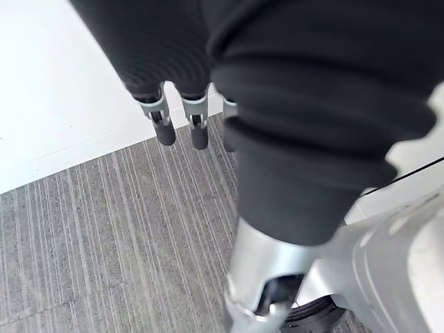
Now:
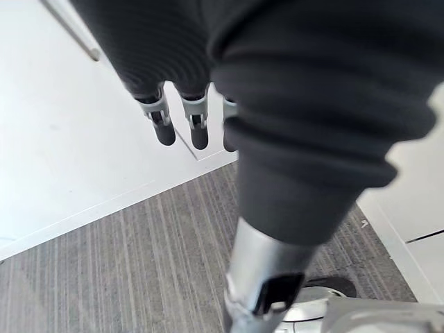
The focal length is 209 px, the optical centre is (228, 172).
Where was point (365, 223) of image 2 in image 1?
hidden
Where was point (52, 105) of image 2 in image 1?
out of view
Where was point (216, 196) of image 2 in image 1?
[180, 156]
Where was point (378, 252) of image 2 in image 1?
hidden
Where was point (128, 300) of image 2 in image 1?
[80, 265]
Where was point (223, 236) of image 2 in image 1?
[187, 197]
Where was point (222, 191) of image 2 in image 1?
[187, 150]
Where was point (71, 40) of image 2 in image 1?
out of view
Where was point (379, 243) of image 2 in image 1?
hidden
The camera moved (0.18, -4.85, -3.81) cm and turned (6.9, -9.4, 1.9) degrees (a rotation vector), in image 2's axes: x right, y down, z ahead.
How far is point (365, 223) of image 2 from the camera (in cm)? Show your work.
Same point in image 1: hidden, so can't triangulate
Estimated depth ≈ 58.3 cm
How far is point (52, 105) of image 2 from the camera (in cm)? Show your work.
Same point in image 1: out of view, so can't triangulate
Estimated depth ≈ 41.3 cm
